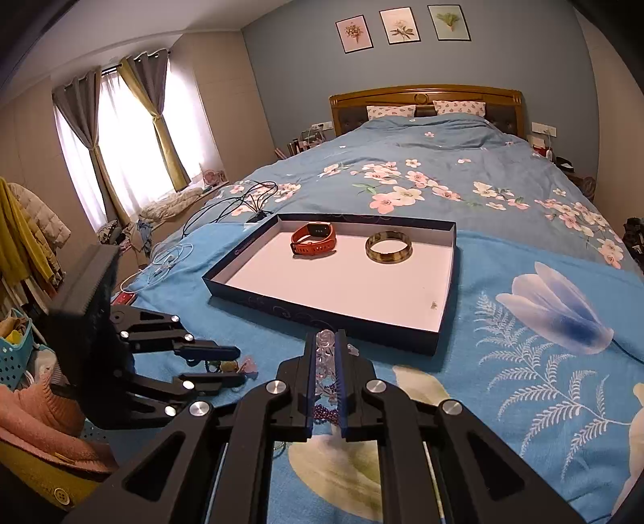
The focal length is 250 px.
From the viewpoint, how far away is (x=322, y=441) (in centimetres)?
15.3

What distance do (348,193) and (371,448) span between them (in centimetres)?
58.8

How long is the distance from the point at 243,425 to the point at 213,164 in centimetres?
281.6

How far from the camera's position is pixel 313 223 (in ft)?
1.227

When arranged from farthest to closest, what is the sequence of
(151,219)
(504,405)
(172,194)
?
(172,194) → (151,219) → (504,405)

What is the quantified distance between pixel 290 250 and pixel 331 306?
14.4cm

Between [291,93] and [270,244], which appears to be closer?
[270,244]

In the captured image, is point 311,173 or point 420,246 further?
point 311,173

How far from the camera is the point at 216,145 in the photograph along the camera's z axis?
209.2 cm

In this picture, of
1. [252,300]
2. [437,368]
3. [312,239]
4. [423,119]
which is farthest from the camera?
[423,119]

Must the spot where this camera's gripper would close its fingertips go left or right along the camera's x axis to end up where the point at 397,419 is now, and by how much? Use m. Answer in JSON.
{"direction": "right", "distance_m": 0.021}

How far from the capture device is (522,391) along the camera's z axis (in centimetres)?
13.2

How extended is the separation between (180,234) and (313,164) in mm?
711

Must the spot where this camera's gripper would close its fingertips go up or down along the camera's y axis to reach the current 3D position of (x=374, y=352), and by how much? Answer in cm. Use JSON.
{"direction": "down", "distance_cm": 2.7}

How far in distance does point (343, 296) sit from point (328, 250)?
0.312 feet

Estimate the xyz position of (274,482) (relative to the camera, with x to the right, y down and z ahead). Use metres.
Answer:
(-0.035, 0.145, 0.130)

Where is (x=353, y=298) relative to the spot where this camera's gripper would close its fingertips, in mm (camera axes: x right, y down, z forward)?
(32, -16, 134)

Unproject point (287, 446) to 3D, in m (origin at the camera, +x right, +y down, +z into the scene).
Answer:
(-0.027, 0.125, 0.153)

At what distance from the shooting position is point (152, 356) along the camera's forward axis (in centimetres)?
25.3

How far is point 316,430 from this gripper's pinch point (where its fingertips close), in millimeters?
83

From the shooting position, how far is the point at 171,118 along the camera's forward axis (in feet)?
5.971

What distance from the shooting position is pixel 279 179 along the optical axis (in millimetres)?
1130

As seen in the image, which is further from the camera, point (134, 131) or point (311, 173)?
point (134, 131)

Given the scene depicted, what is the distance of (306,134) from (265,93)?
78.8 centimetres

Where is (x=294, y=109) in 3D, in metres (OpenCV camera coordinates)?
(-0.328, -1.892, 2.285)

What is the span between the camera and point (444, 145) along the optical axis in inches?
44.11

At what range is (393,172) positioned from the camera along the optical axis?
2.393 ft
